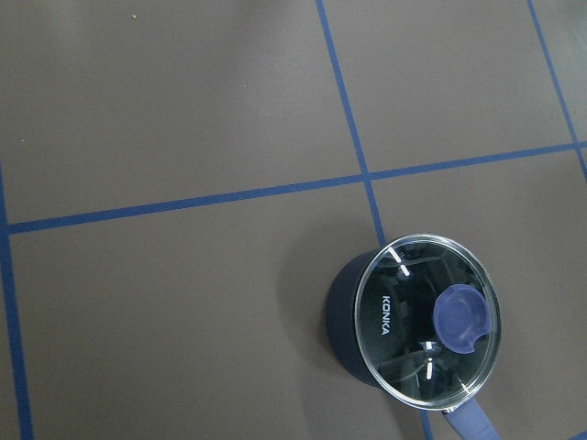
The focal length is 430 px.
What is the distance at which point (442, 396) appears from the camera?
1.400 ft

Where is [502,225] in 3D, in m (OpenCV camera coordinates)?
(0.294, 0.005, 0.601)

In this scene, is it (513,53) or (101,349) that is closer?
(101,349)

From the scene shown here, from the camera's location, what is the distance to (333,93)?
55.4cm

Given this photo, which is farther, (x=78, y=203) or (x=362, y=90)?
(x=362, y=90)

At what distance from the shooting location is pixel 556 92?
2.272 feet

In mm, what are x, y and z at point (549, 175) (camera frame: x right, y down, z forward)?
(392, -71, 650)

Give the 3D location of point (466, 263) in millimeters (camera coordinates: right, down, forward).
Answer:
(190, 46, 467)

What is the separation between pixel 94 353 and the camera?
408mm

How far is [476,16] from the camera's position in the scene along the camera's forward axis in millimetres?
668

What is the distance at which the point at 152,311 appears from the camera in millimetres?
433

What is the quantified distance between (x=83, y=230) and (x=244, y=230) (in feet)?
0.54

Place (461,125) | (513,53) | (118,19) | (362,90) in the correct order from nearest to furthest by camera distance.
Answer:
1. (118,19)
2. (362,90)
3. (461,125)
4. (513,53)

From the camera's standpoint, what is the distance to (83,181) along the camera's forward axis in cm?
43.7

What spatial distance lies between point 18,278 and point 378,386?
1.170 ft

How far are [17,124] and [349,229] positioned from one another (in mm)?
376

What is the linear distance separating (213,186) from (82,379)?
0.23 metres

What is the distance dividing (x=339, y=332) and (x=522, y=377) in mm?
294

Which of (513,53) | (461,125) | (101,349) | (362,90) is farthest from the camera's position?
(513,53)

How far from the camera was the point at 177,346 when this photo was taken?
43.4cm

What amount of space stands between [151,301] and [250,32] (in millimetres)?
346

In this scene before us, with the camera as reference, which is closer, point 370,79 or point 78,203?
point 78,203

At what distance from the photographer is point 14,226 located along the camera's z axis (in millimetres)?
409
